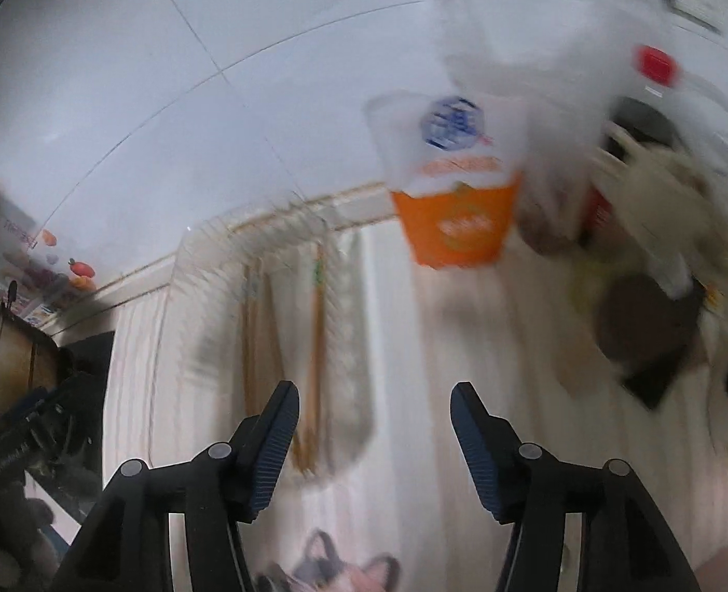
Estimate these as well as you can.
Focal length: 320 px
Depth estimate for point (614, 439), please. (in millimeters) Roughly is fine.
195
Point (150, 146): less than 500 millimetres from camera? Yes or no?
Yes
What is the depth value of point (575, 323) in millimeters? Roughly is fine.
250
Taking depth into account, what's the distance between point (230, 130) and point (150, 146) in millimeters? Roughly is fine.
101
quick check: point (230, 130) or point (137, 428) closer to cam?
point (230, 130)
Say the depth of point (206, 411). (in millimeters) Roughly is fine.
326
